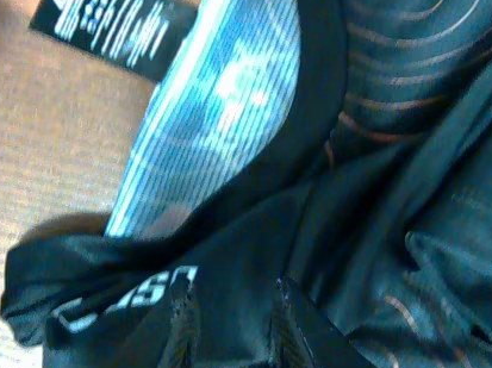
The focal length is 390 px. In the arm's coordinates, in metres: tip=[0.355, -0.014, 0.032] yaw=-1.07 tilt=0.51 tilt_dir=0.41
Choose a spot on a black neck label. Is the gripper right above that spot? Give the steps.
Black neck label: at (107, 18)
Going straight down, the gripper lands at: (227, 272)
Error right in the image: about -0.043 m
Error up in the image: about 0.085 m
Image right, in the arm's axes = (cos(yaw), sin(yaw)) = (cos(-1.07), sin(-1.07)) = (0.480, -0.877)
Image up, in the arm's axes = (-sin(yaw), cos(yaw)) = (0.877, 0.480)
Move = error right * image right + error up * image up = -0.043 * (0.480, -0.877) + 0.085 * (0.877, 0.480) = (0.054, 0.079) m
New position = tip + move = (0.355, -0.014) + (0.054, 0.079) = (0.409, 0.065) m
Distance to move = sqrt(0.054^2 + 0.079^2) = 0.096 m
Lined up (within 0.02 m)? 0.096 >= 0.02, so no
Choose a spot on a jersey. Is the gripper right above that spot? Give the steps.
Jersey: at (447, 186)
Going straight down, the gripper lands at: (227, 272)
Error right in the image: about 0.072 m
Error up in the image: about 0.028 m
Image right, in the arm's axes = (cos(yaw), sin(yaw)) = (cos(-1.07), sin(-1.07)) = (0.480, -0.877)
Image up, in the arm's axes = (-sin(yaw), cos(yaw)) = (0.877, 0.480)
Move = error right * image right + error up * image up = 0.072 * (0.480, -0.877) + 0.028 * (0.877, 0.480) = (0.059, -0.050) m
New position = tip + move = (0.355, -0.014) + (0.059, -0.050) = (0.414, -0.064) m
Distance to move = sqrt(0.059^2 + (-0.050)^2) = 0.077 m
Lined up (within 0.02 m)? 0.077 >= 0.02, so no
